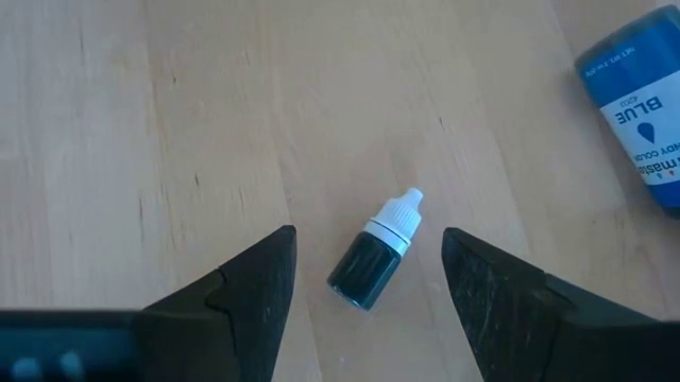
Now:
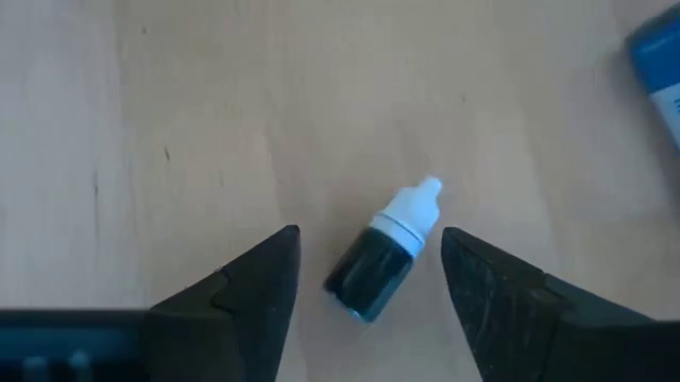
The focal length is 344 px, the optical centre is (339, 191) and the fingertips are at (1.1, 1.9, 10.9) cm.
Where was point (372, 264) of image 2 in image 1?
[366, 262]
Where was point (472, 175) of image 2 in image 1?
[450, 184]
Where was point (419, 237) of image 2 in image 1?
[405, 239]
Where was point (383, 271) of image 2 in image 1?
[375, 267]
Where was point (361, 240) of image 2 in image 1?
[357, 242]
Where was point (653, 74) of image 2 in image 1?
[600, 92]
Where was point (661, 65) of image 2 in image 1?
[605, 84]
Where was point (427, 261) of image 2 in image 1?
[415, 259]
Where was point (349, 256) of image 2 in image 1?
[348, 255]
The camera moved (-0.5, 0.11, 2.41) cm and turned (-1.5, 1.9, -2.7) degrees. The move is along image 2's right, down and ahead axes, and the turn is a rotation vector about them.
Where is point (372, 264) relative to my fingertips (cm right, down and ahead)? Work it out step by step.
Match in image 1: (366, 262)
Lens distortion: small
Corrected for the turn = (366, 262) rotated by (1.5, -1.9, 2.7) degrees = (351, 253)
Shift in x = 351 - 372 = -21 px
Pixels from centre = 351 - 339 = 12 px
Depth = (focal length × move right - pixels from centre × move ahead) / shift = (344 × (-0.5) - 12 × 2.41) / (-21) = (-172 - 28.92) / (-21) = -200.92 / (-21) = 9.6 cm
Right of the camera = (x - centre x) × depth / focal length = (372 - 339) × 9.6 / 344 = 0.9 cm
Down from the camera = (y - centre y) × depth / focal length = (264 - 191) × 9.6 / 344 = 2.0 cm
Offset = (right, down, depth) - fingertips = (0.9, 2.0, 9.6) - (1.1, 1.9, 10.9) = (-0.2, 0.1, -1.3) cm
Between the fingers? yes
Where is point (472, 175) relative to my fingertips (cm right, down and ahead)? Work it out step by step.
Match in image 1: (450, 184)
Lens distortion: small
Corrected for the turn = (450, 184) rotated by (1.5, -1.9, 2.7) degrees = (438, 180)
Shift in x = 438 - 472 = -34 px
Pixels from centre = 438 - 339 = 99 px
Depth = (focal length × move right - pixels from centre × move ahead) / shift = (344 × (-0.5) - 99 × 2.41) / (-34) = (-172 - 238.59) / (-34) = -410.59 / (-34) = 12.1 cm
Right of the camera = (x - centre x) × depth / focal length = (472 - 339) × 12.1 / 344 = 4.7 cm
Down from the camera = (y - centre y) × depth / focal length = (175 - 191) × 12.1 / 344 = -0.6 cm
Offset = (right, down, depth) - fingertips = (4.7, -0.6, 12.1) - (1.1, 1.9, 10.9) = (3.6, -2.5, 1.2) cm
Between the fingers? no
